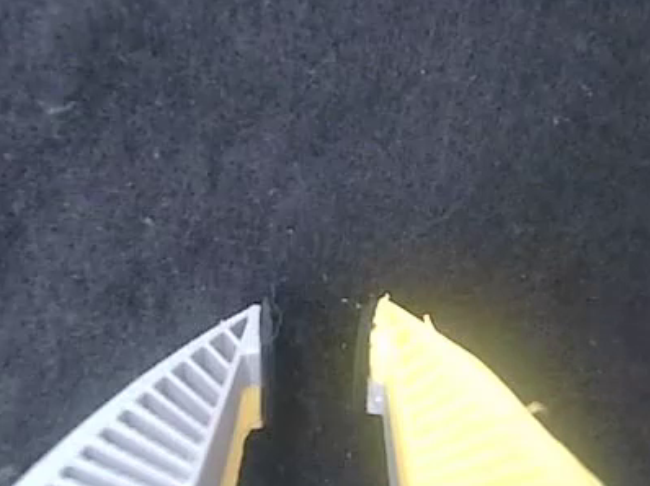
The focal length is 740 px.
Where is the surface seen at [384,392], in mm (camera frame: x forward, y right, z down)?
(106, 8, 21)

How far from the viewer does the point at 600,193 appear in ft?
0.415

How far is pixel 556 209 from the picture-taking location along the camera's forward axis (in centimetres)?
12.6

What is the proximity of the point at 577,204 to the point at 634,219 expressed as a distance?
0.010 meters

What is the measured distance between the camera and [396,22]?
0.401ft

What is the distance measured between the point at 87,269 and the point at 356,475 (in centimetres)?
5.7

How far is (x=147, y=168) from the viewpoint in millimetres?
121

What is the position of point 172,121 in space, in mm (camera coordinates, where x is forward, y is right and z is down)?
(121, -25, -20)

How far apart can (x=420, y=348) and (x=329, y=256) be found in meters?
0.025

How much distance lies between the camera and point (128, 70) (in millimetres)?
120

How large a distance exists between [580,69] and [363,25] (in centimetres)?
3.8

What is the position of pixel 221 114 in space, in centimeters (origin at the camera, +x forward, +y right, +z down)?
(12.2, -1.7, -2.1)

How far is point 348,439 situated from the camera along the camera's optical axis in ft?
0.417

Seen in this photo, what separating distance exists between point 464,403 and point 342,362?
0.033 meters

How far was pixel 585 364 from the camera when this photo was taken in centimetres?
12.8

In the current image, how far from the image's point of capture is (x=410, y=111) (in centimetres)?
12.3

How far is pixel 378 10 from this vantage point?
0.122 meters
